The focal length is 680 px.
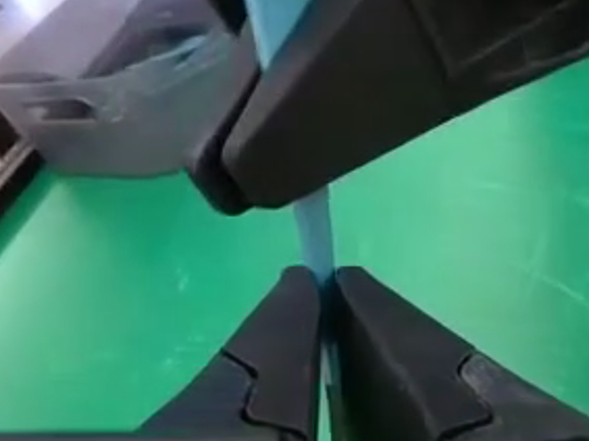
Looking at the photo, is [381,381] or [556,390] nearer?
[381,381]

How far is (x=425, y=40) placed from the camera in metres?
0.099

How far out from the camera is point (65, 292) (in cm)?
38.2

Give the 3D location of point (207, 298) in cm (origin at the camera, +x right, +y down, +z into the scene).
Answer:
(-4.5, 4.0, 34.9)

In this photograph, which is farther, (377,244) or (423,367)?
(377,244)

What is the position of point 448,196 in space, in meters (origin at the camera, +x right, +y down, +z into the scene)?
(0.080, -0.013, 0.356)

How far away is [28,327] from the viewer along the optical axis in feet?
1.214

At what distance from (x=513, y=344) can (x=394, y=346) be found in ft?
0.729

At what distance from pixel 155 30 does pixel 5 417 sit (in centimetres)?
36.5

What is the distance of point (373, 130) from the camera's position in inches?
3.92

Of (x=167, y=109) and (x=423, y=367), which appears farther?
(x=167, y=109)

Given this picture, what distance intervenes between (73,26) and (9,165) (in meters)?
0.120

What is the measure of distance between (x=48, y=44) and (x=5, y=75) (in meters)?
0.052

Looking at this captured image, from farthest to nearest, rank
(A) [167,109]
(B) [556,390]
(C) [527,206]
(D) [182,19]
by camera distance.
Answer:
(D) [182,19], (A) [167,109], (C) [527,206], (B) [556,390]

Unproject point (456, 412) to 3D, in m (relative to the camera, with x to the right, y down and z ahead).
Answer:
(0.015, 0.017, 0.063)

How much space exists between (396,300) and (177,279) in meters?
0.284

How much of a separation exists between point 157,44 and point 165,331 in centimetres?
32.1

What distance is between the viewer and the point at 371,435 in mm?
82

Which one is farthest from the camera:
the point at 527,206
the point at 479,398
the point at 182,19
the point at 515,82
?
the point at 182,19

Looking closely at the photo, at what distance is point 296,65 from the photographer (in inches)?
3.61

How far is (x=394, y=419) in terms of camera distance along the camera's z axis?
2.89 inches

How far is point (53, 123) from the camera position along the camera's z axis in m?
0.436

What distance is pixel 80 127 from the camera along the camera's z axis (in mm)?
431
